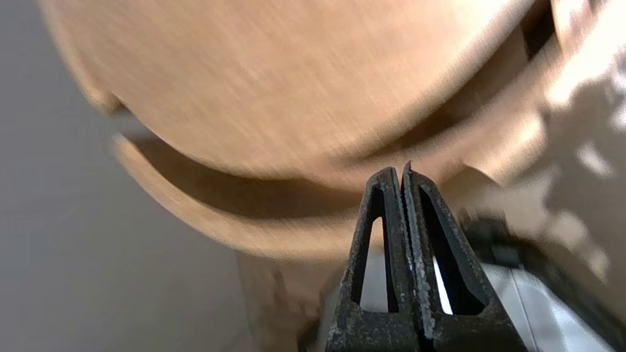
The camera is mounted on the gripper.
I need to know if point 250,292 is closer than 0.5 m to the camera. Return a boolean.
False
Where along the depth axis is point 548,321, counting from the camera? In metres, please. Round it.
Approximately 0.50 m.
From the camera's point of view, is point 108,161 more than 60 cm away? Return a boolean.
True
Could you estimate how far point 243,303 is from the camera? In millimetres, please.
Approximately 1192 mm.
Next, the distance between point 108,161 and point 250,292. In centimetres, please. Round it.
Approximately 54 cm.
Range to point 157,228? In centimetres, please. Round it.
Approximately 100 cm.
